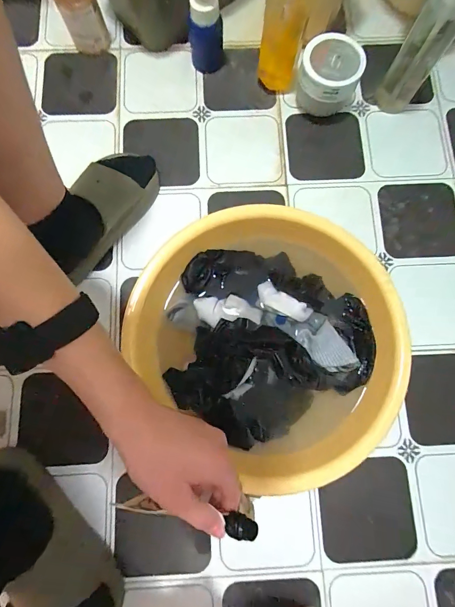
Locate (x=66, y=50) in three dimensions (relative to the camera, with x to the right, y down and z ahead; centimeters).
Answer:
(-30.8, -48.7, 62.7)

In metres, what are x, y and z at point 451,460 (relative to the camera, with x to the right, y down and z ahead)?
(0.340, 0.237, 0.510)

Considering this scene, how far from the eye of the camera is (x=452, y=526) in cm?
49.4

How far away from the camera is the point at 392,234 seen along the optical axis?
0.573 m

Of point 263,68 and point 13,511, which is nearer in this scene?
point 13,511

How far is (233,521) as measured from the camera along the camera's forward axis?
0.302 m

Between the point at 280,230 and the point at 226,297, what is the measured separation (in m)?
0.121

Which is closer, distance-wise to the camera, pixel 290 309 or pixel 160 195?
pixel 290 309

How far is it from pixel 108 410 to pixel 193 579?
1.236 ft

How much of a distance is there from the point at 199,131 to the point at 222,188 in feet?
0.430

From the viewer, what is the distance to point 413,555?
1.596 feet

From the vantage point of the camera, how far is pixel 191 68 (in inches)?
23.99

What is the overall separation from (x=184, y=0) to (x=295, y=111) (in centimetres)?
26.4

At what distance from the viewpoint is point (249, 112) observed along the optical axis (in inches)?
24.07

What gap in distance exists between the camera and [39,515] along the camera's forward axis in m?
0.449

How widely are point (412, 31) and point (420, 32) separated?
0.011m

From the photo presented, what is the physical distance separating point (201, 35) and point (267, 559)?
2.907 feet

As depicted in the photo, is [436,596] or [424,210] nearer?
[436,596]

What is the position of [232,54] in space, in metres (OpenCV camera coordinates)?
(0.011, -0.483, 0.628)

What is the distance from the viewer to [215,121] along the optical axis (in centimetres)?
60.2

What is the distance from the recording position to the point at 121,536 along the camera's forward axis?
21.52 inches
